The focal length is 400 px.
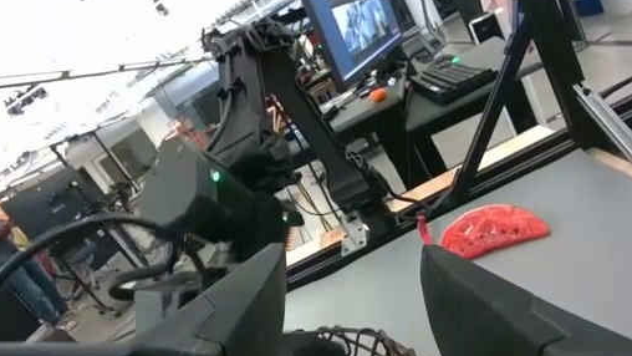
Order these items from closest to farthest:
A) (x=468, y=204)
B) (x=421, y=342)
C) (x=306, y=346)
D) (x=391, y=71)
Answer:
(x=306, y=346), (x=421, y=342), (x=468, y=204), (x=391, y=71)

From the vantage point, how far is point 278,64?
56.3cm

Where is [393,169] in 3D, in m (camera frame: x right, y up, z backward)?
(0.215, 0.022, -1.121)

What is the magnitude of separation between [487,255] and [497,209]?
7.0 centimetres

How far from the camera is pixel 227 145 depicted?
39.6 cm

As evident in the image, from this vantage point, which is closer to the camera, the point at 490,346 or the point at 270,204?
the point at 490,346

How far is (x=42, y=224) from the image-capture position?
3.488m

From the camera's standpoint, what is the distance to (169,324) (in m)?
0.063

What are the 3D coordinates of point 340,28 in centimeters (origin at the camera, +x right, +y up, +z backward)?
(6.0, 37.6, -102.2)

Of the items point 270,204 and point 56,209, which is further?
point 56,209

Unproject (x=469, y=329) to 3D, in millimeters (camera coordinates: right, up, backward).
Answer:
(30, -30, -77)

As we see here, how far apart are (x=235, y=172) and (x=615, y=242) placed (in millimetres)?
418

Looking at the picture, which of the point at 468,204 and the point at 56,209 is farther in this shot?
the point at 56,209

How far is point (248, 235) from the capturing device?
320 millimetres

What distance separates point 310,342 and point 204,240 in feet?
0.348

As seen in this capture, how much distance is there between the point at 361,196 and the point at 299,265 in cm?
21.7

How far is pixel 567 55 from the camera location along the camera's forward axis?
23.23 inches

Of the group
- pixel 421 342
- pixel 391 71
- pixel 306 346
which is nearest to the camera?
pixel 306 346

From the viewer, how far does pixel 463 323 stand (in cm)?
8.0

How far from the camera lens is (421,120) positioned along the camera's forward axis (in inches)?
41.44

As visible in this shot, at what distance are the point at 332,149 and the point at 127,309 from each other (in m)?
3.490

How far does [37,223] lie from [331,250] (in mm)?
3657

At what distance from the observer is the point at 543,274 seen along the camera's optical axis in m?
0.454
